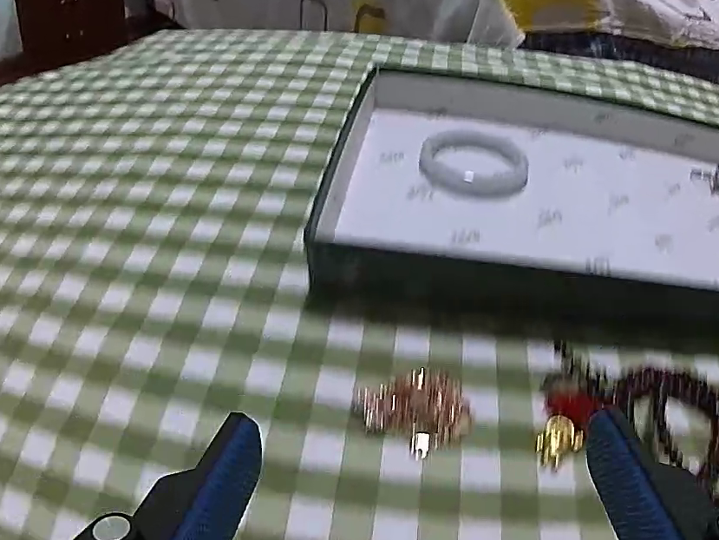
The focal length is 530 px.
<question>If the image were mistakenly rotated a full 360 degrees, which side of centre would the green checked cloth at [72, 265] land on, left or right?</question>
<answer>left</answer>
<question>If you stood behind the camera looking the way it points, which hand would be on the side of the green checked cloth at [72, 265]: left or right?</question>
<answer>left</answer>
